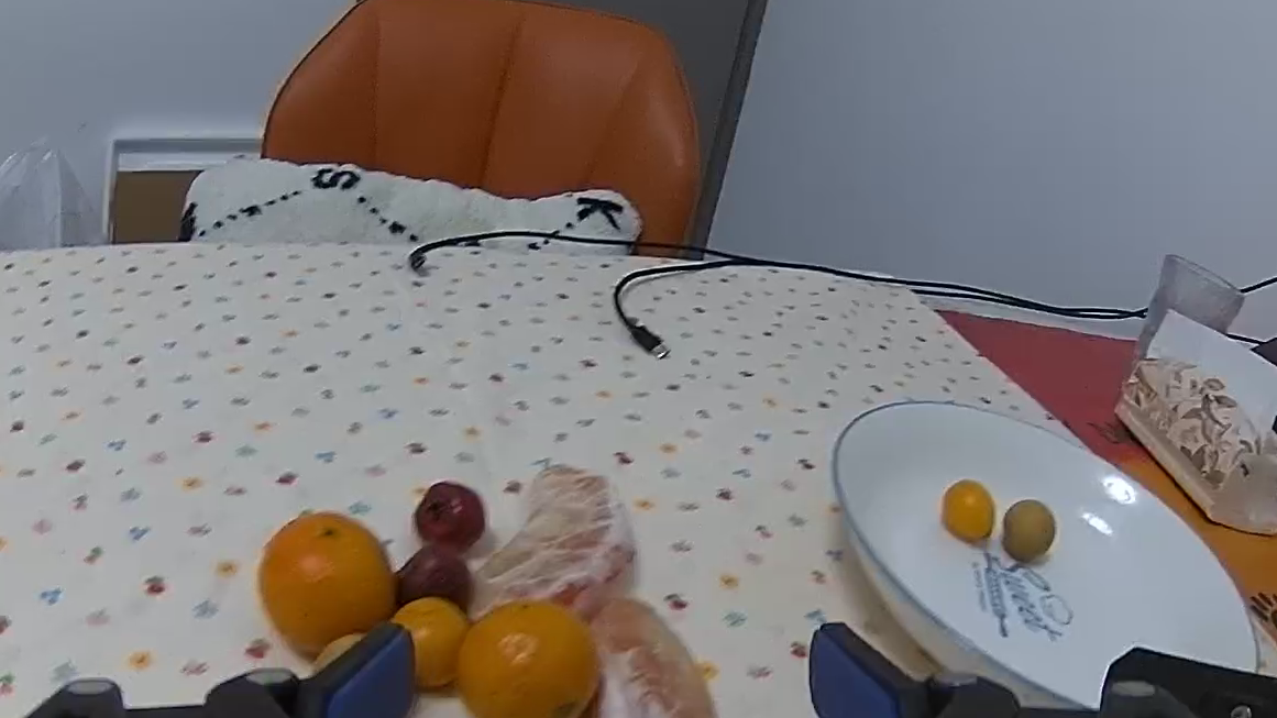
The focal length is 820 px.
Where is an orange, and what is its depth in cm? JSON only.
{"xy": [529, 669], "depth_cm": 20.5}
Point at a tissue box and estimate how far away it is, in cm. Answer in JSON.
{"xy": [1226, 460], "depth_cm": 41.7}
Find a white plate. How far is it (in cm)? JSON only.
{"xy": [1122, 580], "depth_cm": 33.0}
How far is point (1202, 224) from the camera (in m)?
0.79
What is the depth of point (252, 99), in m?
1.45
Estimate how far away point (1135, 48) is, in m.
0.84
